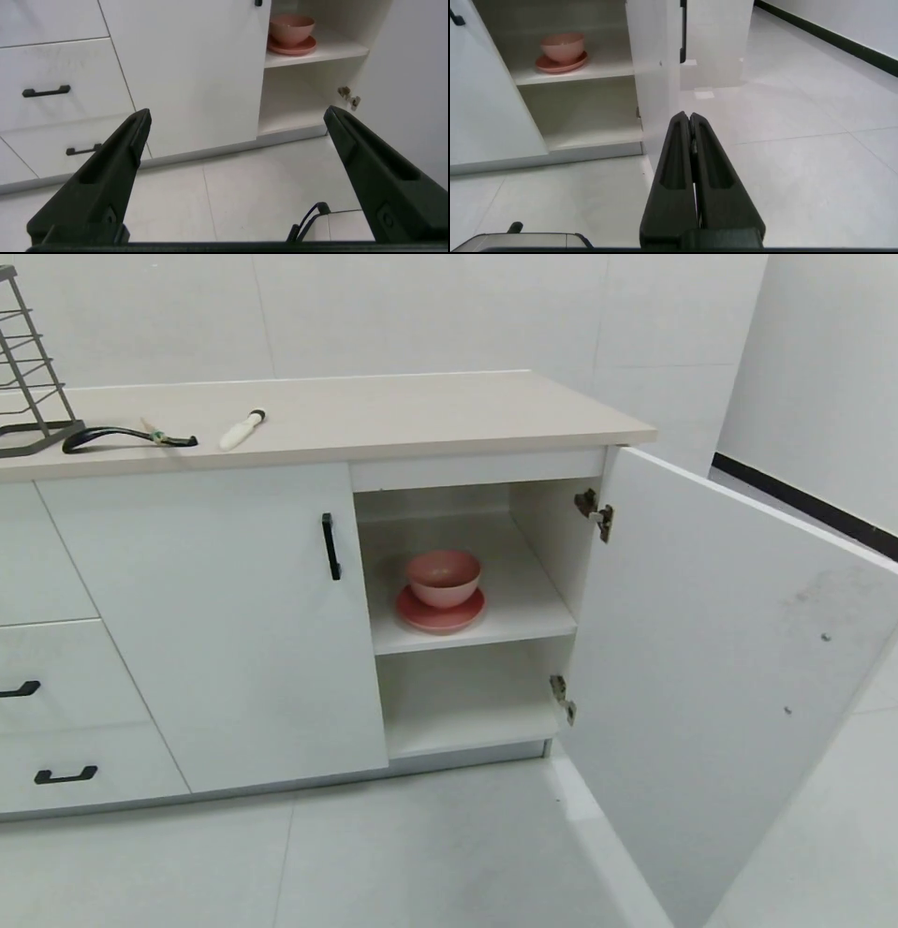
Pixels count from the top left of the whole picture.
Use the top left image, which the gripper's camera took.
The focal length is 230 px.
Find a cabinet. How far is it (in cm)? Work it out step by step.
Location: (189, 71)
Edges: (126, 79), (262, 79)
Size in pixels = 262 − 126 = 136 px
Real size ≈ 37.8 cm
Distance from the camera = focal length × real size ÷ size in pixels = 230 × 37.8 ÷ 136 = 63.9 cm
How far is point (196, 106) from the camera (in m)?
0.691
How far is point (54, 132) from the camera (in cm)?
64.2
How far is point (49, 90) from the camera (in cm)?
56.2
